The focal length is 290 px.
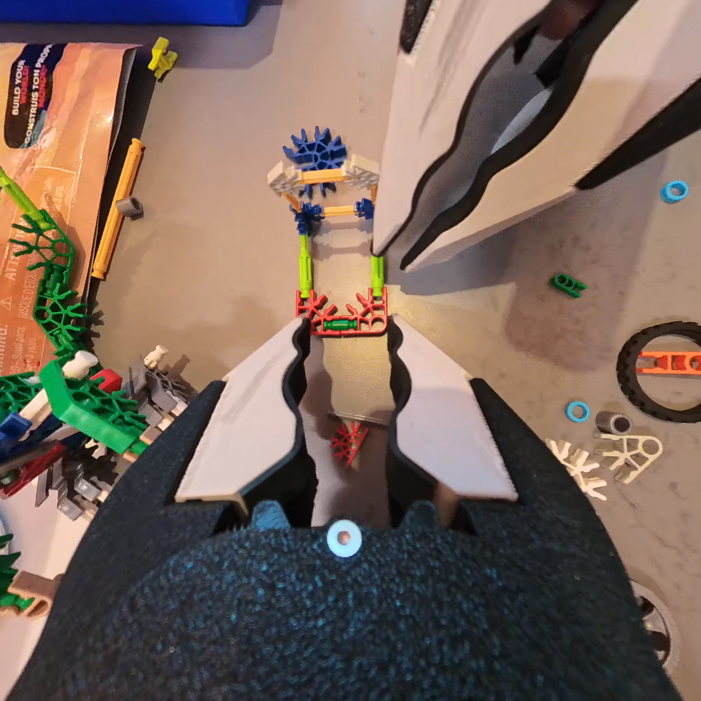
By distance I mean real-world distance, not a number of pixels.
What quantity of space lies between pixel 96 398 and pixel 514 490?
12.1 cm

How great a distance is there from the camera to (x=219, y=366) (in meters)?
0.163

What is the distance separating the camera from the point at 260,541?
5.1cm

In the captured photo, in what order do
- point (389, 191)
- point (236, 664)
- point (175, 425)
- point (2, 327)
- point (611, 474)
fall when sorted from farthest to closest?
point (2, 327), point (611, 474), point (389, 191), point (175, 425), point (236, 664)

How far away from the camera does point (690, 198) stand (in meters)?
0.139

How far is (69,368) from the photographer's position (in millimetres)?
93

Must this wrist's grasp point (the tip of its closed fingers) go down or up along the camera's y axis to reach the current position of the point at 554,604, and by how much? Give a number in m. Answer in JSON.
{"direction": "down", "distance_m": 0.053}

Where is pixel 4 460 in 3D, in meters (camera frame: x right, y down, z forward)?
(-0.108, 0.035, 0.092)

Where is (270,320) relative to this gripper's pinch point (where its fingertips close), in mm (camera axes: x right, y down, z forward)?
(-44, -1, 10)

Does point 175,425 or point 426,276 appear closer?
point 175,425

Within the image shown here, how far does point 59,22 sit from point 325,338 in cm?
28.3

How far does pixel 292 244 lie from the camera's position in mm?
164

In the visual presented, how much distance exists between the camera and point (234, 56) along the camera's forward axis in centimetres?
17.8

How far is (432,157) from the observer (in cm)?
9.2

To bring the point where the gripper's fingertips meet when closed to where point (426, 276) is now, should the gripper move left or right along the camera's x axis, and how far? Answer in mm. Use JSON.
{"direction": "right", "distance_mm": 40}

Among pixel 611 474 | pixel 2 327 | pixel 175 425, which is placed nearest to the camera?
pixel 175 425

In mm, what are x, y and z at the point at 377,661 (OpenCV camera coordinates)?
(4, 41, 39)

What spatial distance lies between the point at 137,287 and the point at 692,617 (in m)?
0.314

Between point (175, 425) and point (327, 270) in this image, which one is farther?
point (327, 270)

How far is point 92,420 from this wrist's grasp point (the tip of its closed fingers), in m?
0.106

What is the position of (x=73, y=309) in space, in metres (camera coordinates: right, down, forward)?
(-0.154, -0.023, 0.164)

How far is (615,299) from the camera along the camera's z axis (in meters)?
0.140

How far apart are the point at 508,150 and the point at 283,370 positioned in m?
0.100

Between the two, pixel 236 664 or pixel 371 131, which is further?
pixel 371 131

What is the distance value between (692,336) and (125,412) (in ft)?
0.761

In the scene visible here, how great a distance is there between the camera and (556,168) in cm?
8.6

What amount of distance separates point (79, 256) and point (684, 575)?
1.107 ft
